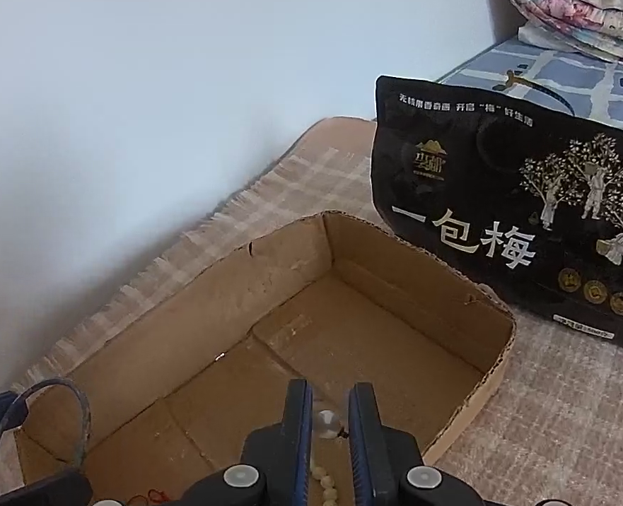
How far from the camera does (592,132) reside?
7.58 inches

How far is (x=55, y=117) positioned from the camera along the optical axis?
0.302 metres

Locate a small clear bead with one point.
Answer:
[328,422]

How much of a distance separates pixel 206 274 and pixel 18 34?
24.7cm

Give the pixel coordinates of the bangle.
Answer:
[83,424]

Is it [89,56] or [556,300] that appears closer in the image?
[556,300]

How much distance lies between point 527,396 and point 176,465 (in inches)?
8.59

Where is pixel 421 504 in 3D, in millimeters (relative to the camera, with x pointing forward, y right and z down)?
(65, 19, 44)

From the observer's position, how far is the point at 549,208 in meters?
0.239

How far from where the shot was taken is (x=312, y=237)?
1.013ft

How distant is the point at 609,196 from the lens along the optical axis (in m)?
0.204

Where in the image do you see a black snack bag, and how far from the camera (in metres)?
[532, 225], 0.252 metres

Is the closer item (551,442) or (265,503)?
(265,503)

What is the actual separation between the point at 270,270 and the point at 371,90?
1.350ft

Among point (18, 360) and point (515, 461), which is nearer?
point (515, 461)

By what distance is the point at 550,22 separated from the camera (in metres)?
0.756

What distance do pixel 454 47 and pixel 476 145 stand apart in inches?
24.99

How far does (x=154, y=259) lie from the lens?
40.0cm

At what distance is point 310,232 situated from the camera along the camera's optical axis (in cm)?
30.6

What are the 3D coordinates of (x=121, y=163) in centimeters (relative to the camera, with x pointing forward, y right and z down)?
(36.5, -17.2, -8.3)
